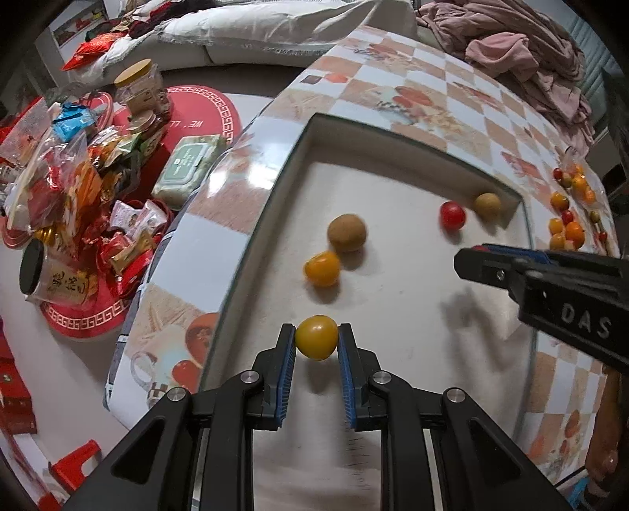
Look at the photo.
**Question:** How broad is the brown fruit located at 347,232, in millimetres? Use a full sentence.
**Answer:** A gripper closing on the brown fruit located at 347,232 needs an opening of about 26 millimetres.

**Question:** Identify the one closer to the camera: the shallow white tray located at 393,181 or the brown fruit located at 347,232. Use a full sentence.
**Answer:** When the shallow white tray located at 393,181 and the brown fruit located at 347,232 are compared by distance to the camera, the closer is the brown fruit.

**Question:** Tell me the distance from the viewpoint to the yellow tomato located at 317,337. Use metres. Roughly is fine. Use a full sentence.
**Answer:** From where the picture was taken, the yellow tomato located at 317,337 is about 0.11 metres away.

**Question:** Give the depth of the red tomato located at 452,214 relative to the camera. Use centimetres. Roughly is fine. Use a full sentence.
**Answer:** The red tomato located at 452,214 sits 16 centimetres from the camera.

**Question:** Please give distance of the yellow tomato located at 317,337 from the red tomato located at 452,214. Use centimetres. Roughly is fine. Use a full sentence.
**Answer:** The real-world distance between the yellow tomato located at 317,337 and the red tomato located at 452,214 is approximately 14 centimetres.

